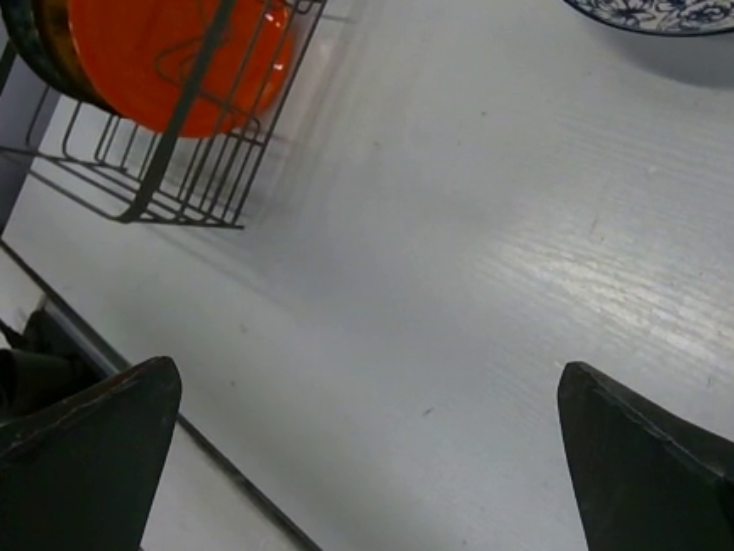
Checking: how far is the point at 551,216 from my camera right now in metres?
0.362
Relative to the camera, is the point at 719,338 nearer than the point at 614,523? True or false?
false
How far is the point at 580,378 from me, looking through this camera in metres?
0.130
Looking at this photo, what's the depth of the point at 648,214 in metres?
0.330
How far is the point at 92,519 from where the picture was taken in metres?
0.109
What distance is the point at 663,419 from the camera at in metres?
0.103
Compute the norm of the vector from the point at 580,378 to the point at 92,519. Measure in metres.
0.092
